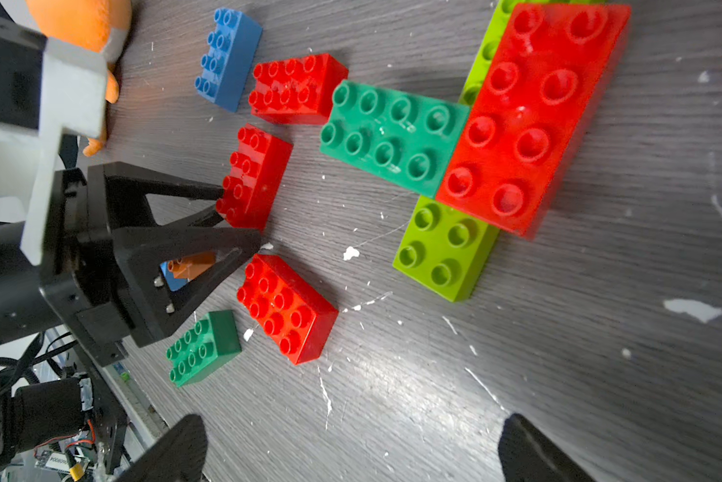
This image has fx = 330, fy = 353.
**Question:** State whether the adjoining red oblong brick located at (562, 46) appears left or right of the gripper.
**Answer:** It's right for the adjoining red oblong brick located at (562, 46).

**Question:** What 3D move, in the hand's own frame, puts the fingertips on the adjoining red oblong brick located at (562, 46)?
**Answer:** In the end effector's own frame, reaching the adjoining red oblong brick located at (562, 46) takes a move of 60 millimeters right, 93 millimeters up and 50 millimeters forward.

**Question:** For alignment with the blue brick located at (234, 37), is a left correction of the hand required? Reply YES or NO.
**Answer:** YES

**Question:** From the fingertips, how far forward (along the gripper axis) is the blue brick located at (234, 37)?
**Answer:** I'd say 217 millimeters.

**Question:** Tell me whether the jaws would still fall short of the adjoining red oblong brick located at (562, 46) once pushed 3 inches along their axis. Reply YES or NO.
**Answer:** NO

